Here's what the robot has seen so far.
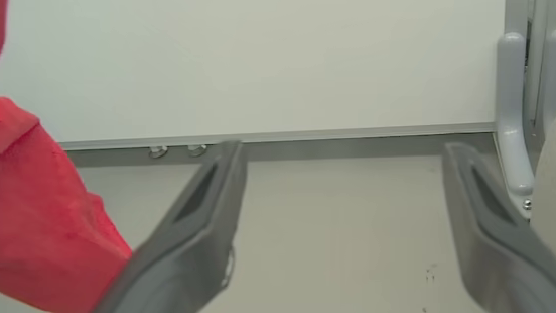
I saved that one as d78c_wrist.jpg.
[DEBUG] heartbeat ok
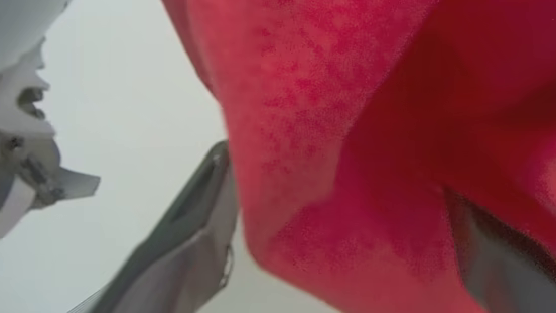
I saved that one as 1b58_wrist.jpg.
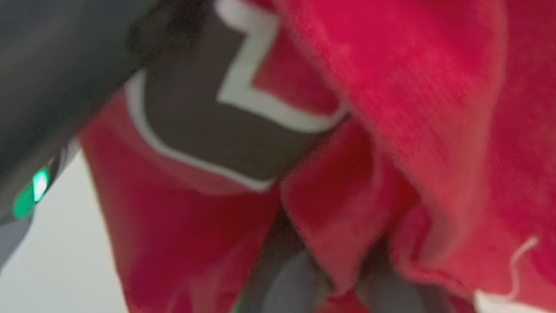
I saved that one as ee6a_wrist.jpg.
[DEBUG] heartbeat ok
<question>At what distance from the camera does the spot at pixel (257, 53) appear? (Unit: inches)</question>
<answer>2.5in</answer>
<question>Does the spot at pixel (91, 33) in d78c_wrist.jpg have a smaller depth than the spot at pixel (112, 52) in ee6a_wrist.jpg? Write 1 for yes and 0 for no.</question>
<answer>0</answer>
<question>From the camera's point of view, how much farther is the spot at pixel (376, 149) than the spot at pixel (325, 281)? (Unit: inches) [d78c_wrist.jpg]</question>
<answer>8.2in</answer>
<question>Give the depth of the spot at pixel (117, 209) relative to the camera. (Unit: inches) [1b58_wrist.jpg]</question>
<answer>29.0in</answer>
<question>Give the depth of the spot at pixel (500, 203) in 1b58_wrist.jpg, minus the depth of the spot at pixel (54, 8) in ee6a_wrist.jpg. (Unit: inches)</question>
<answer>0.9in</answer>
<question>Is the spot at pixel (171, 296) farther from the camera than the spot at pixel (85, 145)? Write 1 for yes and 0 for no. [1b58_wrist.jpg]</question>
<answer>0</answer>
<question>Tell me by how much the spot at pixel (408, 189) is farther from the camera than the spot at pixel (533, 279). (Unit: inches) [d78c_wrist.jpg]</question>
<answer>29.4in</answer>
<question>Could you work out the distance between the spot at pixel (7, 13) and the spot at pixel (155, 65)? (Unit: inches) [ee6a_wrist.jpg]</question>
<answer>0.7in</answer>
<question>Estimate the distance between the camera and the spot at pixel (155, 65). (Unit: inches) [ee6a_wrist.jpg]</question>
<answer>2.7in</answer>
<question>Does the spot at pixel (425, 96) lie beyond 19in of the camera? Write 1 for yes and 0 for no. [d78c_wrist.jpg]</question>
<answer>1</answer>
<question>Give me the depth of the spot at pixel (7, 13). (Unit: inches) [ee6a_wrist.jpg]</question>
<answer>2.4in</answer>
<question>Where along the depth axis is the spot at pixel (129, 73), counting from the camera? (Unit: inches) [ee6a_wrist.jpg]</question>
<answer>2.7in</answer>
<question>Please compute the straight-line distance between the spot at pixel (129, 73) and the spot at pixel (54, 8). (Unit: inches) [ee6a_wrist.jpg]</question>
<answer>0.5in</answer>
